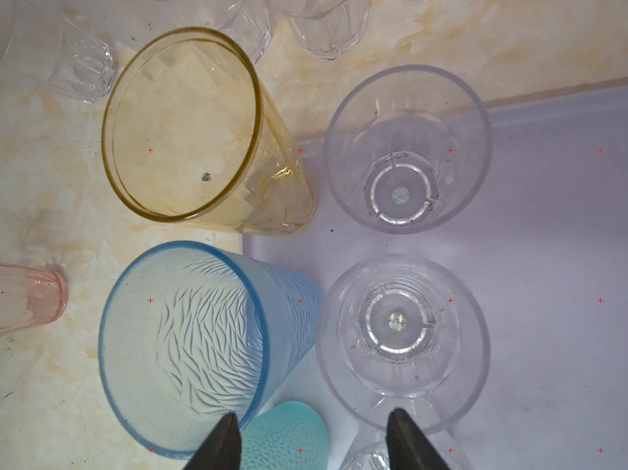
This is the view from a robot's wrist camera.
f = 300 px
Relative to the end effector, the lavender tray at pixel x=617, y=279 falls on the right.
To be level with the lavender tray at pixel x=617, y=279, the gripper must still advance 10.8 cm.
